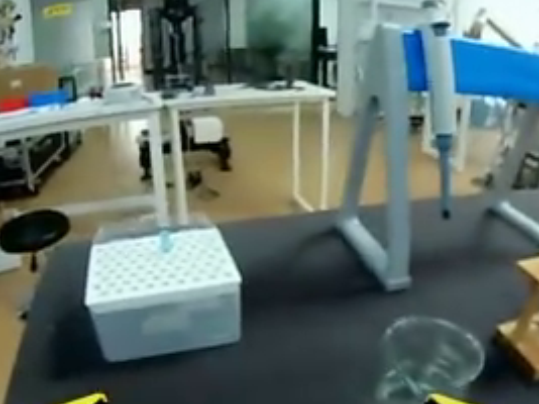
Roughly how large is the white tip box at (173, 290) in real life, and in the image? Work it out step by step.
Real size ≈ 12.5 cm
Endpoints: (87, 304), (239, 281)
Size in the image = √((239 - 87)² + (304 - 281)²) = 154 px
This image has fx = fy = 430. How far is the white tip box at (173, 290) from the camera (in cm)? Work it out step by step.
Distance = focal length × real size / size in the image = 430 × 12.5 / 154 = 34.9 cm
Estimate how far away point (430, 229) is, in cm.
57.8
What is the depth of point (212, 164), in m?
3.316
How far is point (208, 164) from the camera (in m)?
3.316
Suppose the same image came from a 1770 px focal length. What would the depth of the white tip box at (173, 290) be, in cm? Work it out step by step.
Distance = focal length × real size / size in the image = 1770 × 12.5 / 154 = 143.7 cm
